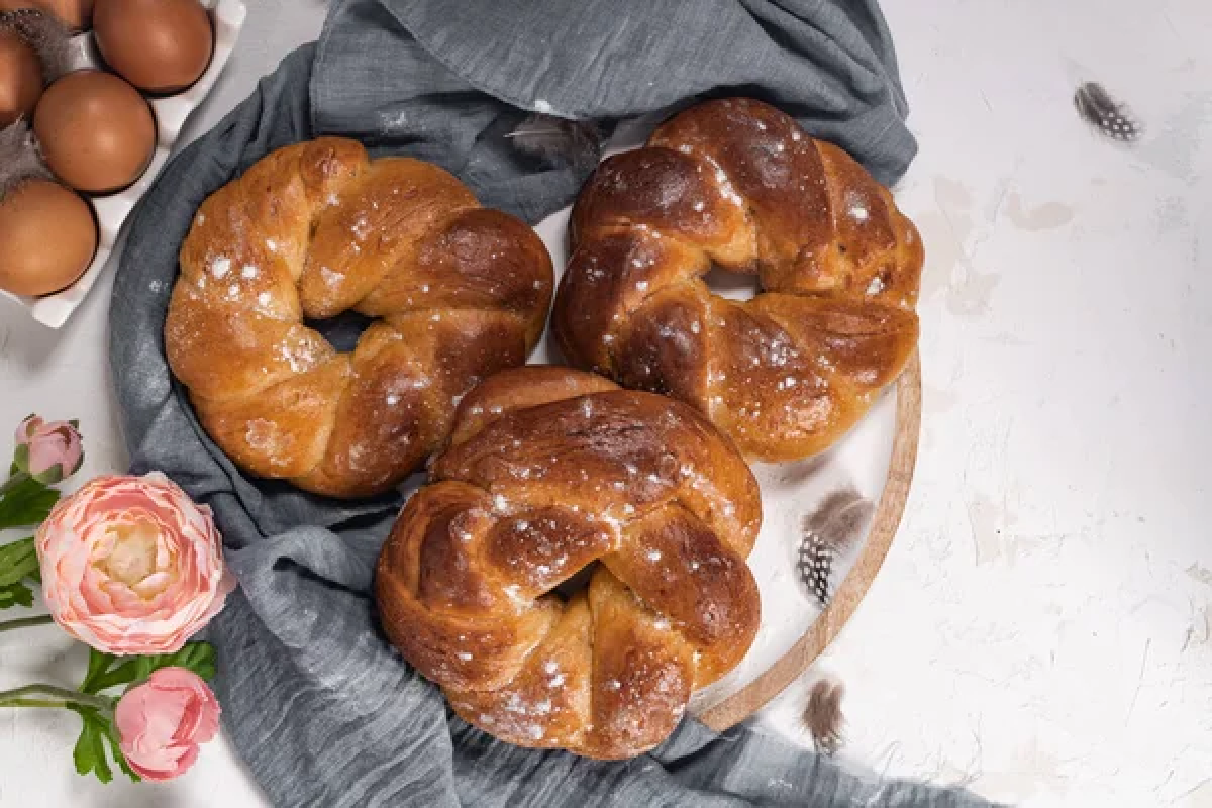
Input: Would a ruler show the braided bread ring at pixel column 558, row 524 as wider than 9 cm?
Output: yes
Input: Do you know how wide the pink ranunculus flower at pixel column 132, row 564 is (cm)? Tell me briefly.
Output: I'd estimate 6.8 cm.
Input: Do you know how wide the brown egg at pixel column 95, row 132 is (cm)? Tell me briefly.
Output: My estimate is 4.2 cm.
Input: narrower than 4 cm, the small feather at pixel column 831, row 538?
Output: yes
